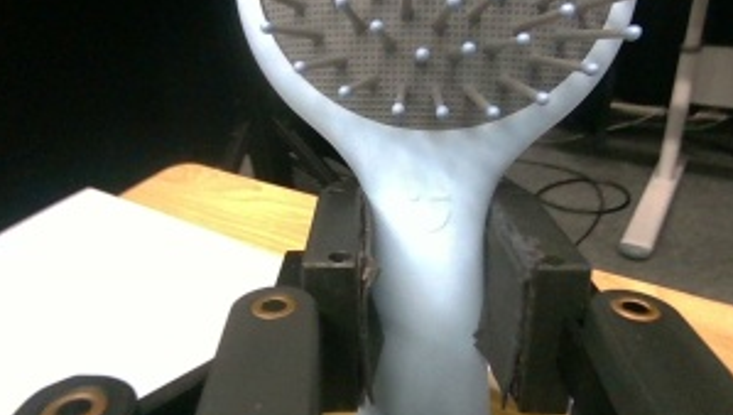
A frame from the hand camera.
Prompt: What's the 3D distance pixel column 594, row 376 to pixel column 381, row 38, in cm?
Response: approx 5.8 cm

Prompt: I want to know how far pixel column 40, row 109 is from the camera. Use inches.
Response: About 39.5 in from the camera.

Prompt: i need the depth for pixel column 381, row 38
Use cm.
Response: Close to 8.4 cm.

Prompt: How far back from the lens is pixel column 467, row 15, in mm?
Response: I'd say 83 mm.

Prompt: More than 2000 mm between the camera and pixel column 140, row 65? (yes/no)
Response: no

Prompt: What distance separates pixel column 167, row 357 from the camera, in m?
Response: It's 0.289 m away.

